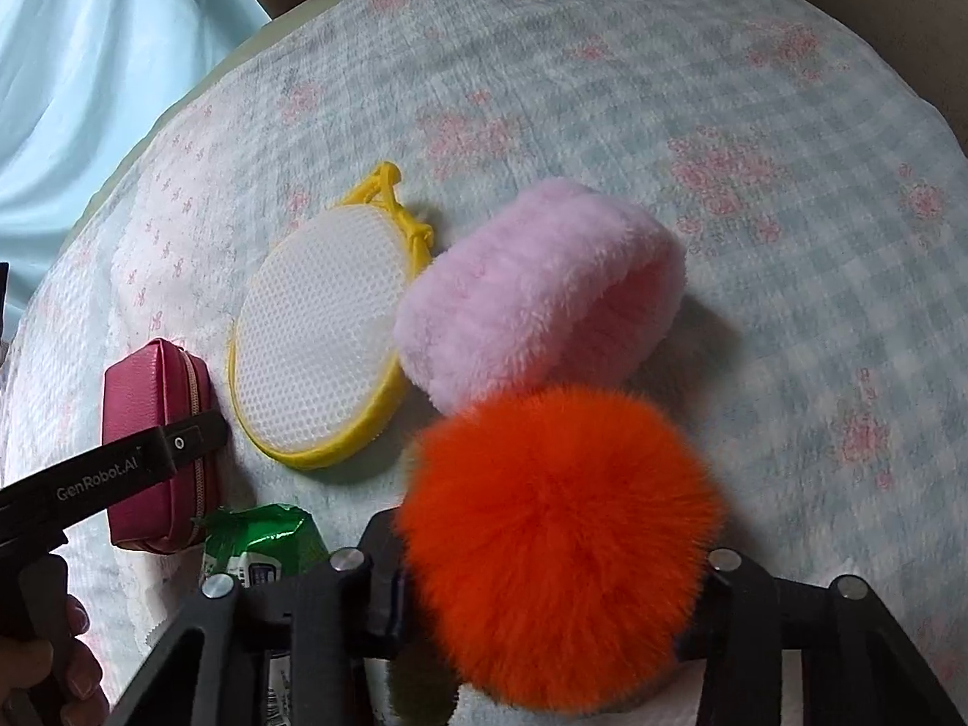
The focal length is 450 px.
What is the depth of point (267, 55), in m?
0.278
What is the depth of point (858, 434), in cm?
11.0
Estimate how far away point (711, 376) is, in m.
0.128
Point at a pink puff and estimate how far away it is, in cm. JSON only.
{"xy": [569, 287], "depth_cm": 9.6}
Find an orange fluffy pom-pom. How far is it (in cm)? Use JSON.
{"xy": [557, 519], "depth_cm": 7.1}
